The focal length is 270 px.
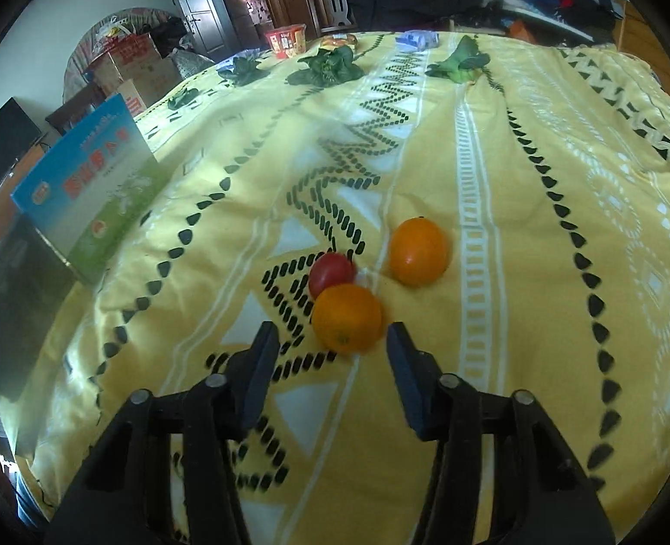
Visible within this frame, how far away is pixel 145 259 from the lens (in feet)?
0.650

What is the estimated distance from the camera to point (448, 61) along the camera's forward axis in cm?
32.9

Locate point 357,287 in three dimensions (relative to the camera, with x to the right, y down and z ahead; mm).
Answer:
(12, 8, 136)

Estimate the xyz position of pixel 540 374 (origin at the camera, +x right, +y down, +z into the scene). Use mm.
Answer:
(103, 52, 96)

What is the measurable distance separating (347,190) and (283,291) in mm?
79

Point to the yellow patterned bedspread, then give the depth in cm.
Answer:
(528, 208), 16.0 cm

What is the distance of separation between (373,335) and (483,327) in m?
0.059

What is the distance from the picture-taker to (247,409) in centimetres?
6.8

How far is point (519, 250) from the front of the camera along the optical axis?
0.137m

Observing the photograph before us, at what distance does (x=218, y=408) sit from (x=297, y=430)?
0.214 feet

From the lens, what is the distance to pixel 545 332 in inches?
4.18

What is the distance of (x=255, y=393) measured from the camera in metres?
0.076

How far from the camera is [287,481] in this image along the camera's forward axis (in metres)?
0.096

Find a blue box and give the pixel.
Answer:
[91,182]

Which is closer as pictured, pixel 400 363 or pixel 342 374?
pixel 400 363

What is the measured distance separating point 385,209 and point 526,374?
0.132 metres

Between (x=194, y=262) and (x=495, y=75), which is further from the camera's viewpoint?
(x=495, y=75)

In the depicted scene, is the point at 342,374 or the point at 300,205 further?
the point at 300,205

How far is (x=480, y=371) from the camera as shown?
11.2 centimetres

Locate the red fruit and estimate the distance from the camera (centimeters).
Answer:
(332, 271), 15.2 centimeters
